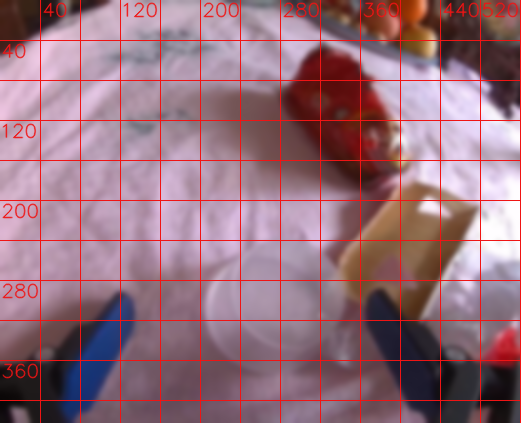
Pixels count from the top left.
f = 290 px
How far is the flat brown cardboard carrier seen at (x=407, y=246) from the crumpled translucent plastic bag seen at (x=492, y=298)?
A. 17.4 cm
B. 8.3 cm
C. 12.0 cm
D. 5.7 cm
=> D
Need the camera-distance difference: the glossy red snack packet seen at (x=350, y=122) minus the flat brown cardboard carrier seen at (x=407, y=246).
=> 2.3 cm
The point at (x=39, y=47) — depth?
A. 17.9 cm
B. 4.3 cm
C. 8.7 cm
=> A
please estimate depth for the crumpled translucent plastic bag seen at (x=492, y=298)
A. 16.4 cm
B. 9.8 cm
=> B
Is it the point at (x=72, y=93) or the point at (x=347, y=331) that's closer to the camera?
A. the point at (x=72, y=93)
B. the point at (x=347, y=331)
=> B
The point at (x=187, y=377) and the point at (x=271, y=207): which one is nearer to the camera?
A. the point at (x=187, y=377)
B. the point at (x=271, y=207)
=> A
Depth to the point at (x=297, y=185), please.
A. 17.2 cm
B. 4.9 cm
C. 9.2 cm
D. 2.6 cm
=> A
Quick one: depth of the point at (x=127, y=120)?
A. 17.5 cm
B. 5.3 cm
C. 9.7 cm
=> A
